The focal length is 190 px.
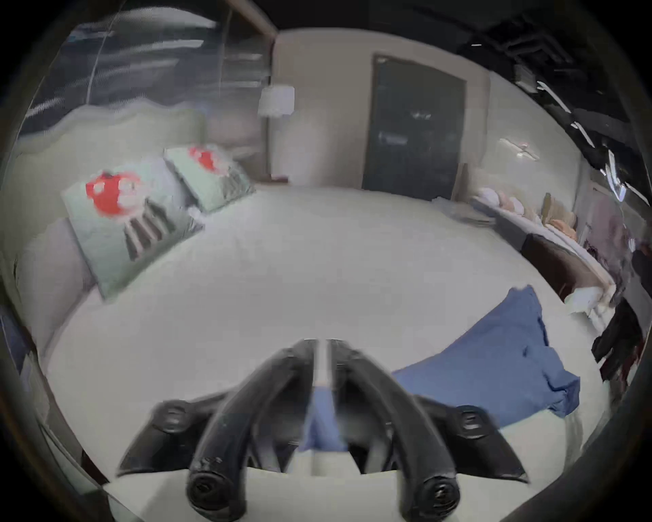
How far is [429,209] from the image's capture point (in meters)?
0.912

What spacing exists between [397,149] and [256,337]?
2.818 m

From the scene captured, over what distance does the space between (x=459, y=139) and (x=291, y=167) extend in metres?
2.552

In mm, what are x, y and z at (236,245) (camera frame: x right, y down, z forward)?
(-241, -41, 478)

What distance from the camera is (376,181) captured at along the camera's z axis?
8.426ft

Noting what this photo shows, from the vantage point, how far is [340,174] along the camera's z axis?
8.398ft

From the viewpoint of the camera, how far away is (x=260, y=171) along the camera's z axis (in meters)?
2.207

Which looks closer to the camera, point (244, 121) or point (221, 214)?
point (221, 214)

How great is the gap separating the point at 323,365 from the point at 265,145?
2.741 m

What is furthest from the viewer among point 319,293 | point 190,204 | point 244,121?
point 244,121

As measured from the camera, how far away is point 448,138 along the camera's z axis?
204.6 cm

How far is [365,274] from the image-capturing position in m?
0.415

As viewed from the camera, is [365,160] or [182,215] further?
[365,160]

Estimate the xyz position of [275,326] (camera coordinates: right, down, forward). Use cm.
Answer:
(-8.1, 10.4, 28.9)

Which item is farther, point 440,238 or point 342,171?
point 342,171

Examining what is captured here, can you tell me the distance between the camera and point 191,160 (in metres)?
0.633

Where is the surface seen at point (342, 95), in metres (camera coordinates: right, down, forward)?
(0.212, -2.175, 1.925)

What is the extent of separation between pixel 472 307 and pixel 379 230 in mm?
371

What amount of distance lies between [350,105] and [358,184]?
1132mm

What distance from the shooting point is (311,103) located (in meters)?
2.010

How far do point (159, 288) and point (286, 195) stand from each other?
0.687m

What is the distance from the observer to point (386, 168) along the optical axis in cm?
244.6

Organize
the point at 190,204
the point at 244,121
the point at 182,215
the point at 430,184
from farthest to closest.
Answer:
1. the point at 430,184
2. the point at 244,121
3. the point at 190,204
4. the point at 182,215
